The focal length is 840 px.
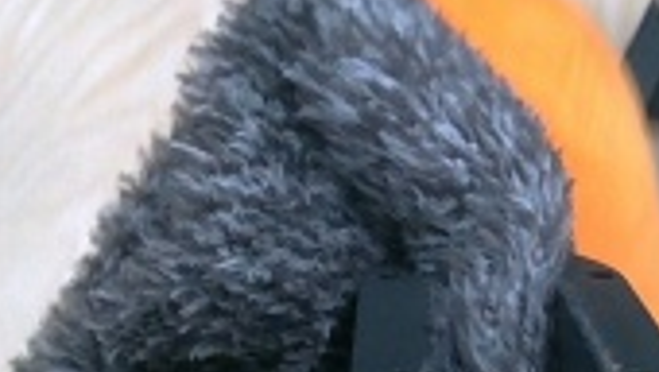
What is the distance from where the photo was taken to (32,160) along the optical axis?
29.3 cm

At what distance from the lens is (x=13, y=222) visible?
0.274m

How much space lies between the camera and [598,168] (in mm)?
141

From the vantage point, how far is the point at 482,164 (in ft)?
0.292

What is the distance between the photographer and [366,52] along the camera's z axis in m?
0.092

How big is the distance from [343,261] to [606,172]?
0.210 ft

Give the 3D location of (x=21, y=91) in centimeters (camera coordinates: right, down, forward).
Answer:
(-10.9, -3.3, 31.8)

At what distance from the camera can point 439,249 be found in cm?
9.0

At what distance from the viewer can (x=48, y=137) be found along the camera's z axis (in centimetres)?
30.1

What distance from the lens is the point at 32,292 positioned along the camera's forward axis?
25.5 cm

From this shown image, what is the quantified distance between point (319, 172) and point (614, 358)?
3.8 cm

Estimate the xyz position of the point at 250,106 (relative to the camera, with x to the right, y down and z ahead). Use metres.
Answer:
(-0.009, -0.009, 0.096)

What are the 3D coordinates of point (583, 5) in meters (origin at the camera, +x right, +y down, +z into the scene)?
(0.113, -0.080, 0.372)

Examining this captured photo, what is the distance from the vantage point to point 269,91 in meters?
0.096

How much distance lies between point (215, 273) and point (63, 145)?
0.220m
